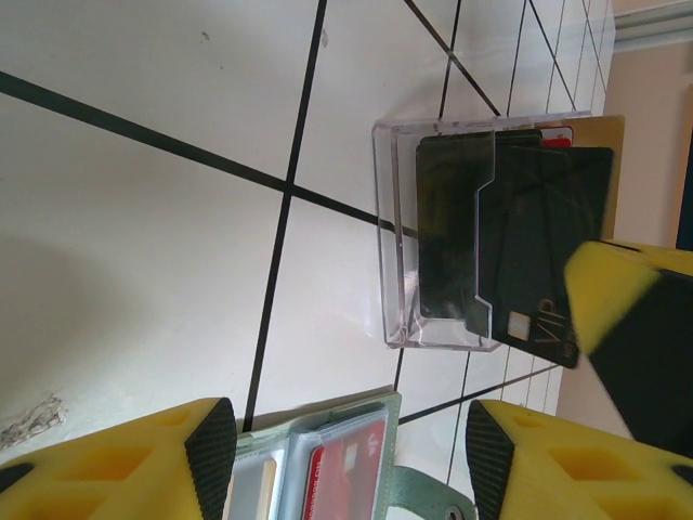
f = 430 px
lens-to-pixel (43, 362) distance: 9.5 cm.
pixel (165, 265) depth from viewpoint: 11.5 cm.
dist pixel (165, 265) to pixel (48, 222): 2.9 cm.
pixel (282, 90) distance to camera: 14.0 cm.
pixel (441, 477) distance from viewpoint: 29.1 cm.
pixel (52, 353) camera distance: 9.6 cm.
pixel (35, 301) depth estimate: 9.2 cm.
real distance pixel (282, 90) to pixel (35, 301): 9.3 cm.
